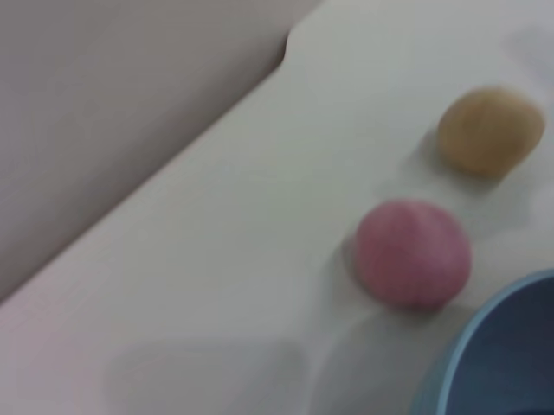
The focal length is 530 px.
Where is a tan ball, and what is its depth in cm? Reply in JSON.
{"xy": [489, 130], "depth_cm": 33.2}
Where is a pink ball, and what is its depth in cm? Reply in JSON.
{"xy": [412, 250], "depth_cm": 28.0}
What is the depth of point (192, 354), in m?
0.292
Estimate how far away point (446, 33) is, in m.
0.444
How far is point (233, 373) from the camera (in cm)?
28.5
